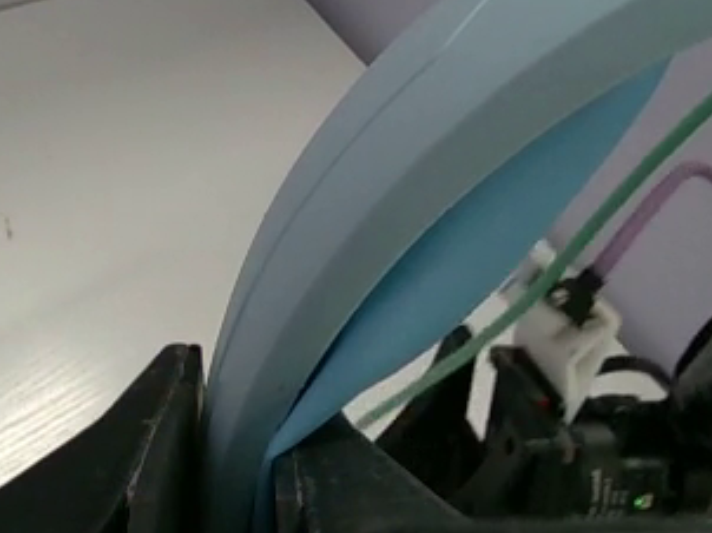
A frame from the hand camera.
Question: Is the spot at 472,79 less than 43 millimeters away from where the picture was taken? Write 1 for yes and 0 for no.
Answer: 0

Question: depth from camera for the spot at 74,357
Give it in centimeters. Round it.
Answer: 62 centimeters

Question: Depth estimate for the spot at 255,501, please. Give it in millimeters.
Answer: 105 millimeters

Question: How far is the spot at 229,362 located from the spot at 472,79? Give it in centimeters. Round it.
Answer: 4 centimeters

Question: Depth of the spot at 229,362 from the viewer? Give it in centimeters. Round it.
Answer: 10 centimeters

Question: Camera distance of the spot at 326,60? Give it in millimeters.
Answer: 948 millimeters

